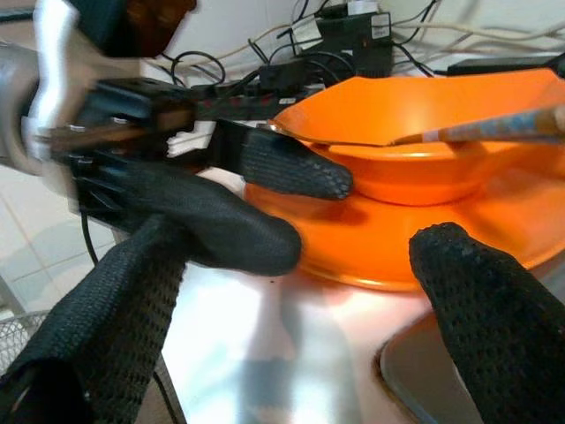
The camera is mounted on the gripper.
how far away is point [139, 208] from the camera in this shot
Report lengths in cm. 11.4 centimeters
What's the camera depth reading for the orange plate at pixel [491, 224]? Report lengths in cm. 18.7 centimeters
Please give distance of point [139, 208] from the orange plate at pixel [491, 224]. Report lengths in cm. 17.4 centimeters
Say the depth of point [256, 324]. Report lengths in cm. 17.0 centimeters
What's the depth to point [125, 270]? Report lengths in cm. 7.1 centimeters
Point [505, 332] and point [237, 62]: which is further from the camera? point [237, 62]
